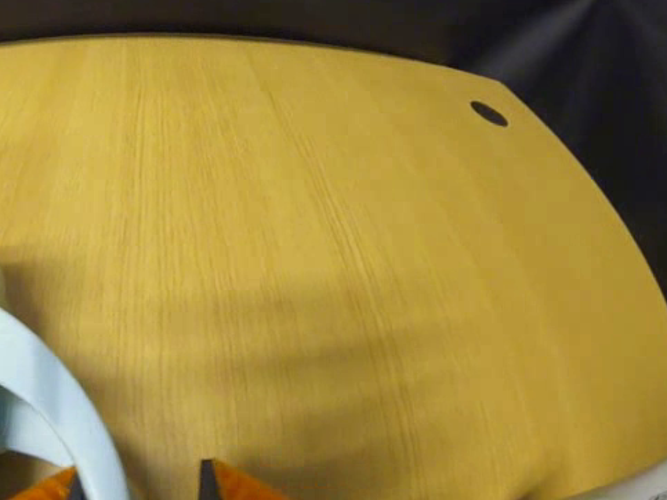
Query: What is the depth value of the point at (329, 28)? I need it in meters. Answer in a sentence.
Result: Looking through the camera, the point at (329, 28) is about 0.513m away.
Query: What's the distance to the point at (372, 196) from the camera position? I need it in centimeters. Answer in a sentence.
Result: The depth of the point at (372, 196) is 35.1cm.
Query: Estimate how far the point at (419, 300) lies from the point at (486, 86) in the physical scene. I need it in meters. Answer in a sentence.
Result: In the real scene, the point at (486, 86) and the point at (419, 300) are separated by 0.507m, point to point.
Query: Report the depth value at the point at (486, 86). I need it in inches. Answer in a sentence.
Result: The z-distance from the camera to the point at (486, 86) is 24.9in.
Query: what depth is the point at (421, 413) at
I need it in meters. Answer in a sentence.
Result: The distance between the lens and the point at (421, 413) is 0.248m.
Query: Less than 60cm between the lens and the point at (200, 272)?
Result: Yes
